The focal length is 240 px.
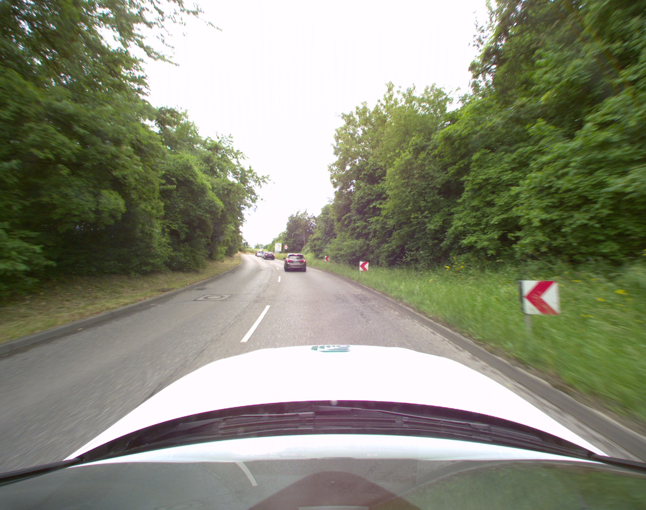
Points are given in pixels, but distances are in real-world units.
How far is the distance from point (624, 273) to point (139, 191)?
11856 mm

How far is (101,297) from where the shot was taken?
7471mm

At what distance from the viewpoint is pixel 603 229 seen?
4848 mm

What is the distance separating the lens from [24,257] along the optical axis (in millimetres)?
5583

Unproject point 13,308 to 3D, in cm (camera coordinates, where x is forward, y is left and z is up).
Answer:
(538, 698, -120)

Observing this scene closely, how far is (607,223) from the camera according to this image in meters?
4.78

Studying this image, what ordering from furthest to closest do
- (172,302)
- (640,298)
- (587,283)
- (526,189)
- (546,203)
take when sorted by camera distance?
1. (172,302)
2. (526,189)
3. (546,203)
4. (587,283)
5. (640,298)

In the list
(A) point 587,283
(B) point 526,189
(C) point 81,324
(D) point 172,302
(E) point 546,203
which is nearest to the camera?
(A) point 587,283

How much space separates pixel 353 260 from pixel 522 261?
12.9 meters

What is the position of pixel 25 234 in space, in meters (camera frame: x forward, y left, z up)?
(5.43, 6.78, 0.43)

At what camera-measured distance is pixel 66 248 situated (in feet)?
28.9

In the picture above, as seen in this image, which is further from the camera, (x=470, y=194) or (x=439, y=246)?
(x=439, y=246)

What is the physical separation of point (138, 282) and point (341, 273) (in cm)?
1016

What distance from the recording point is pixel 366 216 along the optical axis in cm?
1785

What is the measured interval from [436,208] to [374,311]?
20.7 feet

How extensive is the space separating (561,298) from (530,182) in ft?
9.70

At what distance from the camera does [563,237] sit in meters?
5.43

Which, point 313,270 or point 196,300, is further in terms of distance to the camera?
point 313,270

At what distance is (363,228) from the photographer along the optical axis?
18066mm

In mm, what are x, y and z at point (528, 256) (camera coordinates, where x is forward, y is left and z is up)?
(6784, -5644, -81)

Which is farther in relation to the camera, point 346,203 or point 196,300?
point 346,203

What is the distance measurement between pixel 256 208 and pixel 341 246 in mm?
8657

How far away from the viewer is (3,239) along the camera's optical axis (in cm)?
500
